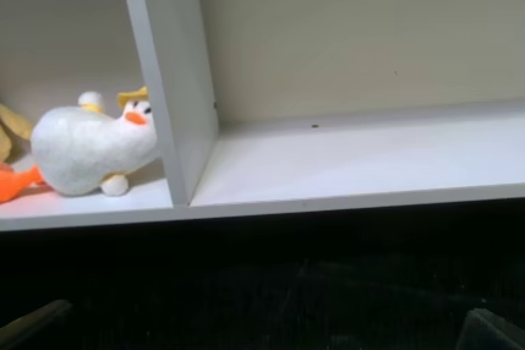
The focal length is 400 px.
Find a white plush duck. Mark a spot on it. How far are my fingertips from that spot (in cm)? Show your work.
Where the fingertips would meet: pixel (270, 311), depth ≈ 9.9 cm
White plush duck: pixel (93, 147), depth ≈ 32.9 cm
Forward = object depth - fingertip depth = 32.9 - 9.9 = 23.0 cm
Right of the fingertips ≈ -14.5 cm
Down from the fingertips ≈ -6.4 cm
Distance = sqrt(forward^2 + right^2 + down^2) = sqrt(23.0^2 + (-14.5)^2 + (-6.4)^2) = 27.9 cm
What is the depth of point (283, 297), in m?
0.345
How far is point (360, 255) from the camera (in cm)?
38.1
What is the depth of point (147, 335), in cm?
32.6
